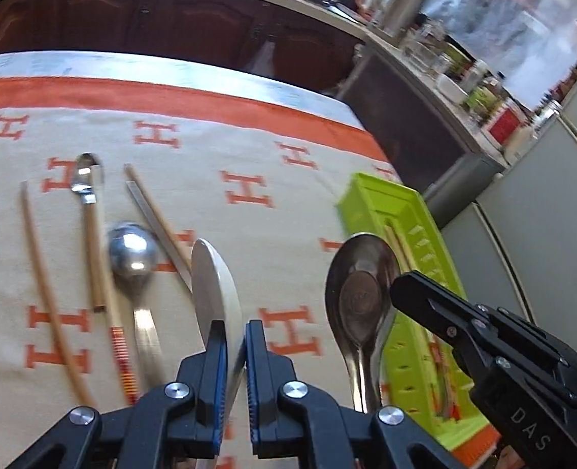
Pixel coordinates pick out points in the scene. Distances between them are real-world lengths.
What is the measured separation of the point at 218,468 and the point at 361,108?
1079 millimetres

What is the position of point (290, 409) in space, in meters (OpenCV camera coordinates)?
(0.002, 0.045, 0.072)

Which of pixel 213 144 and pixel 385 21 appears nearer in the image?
pixel 213 144

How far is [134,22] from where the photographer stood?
673 millimetres

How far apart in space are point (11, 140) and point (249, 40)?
865 mm

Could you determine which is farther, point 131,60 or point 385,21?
point 385,21

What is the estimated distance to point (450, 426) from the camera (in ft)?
0.82

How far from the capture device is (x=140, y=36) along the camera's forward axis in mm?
720

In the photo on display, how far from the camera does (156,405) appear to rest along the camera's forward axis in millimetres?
67

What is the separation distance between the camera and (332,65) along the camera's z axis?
3.396 ft

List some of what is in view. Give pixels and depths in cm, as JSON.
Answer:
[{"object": "white ceramic spoon", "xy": [212, 280], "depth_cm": 11.7}, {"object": "wooden chopstick", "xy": [47, 289], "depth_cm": 16.2}, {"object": "small wooden-handled spoon", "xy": [88, 229], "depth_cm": 19.9}, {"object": "green tray", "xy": [378, 198], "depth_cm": 37.6}]

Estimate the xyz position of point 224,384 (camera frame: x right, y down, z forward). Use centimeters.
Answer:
(-1.8, 4.5, 8.4)

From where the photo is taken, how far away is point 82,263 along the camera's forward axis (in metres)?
0.19

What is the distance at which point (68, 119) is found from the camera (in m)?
0.25

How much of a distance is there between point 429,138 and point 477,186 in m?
0.19

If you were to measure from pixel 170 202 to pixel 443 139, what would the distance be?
2.476 feet

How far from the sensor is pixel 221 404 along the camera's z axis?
0.245 ft

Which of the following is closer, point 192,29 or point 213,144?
point 213,144
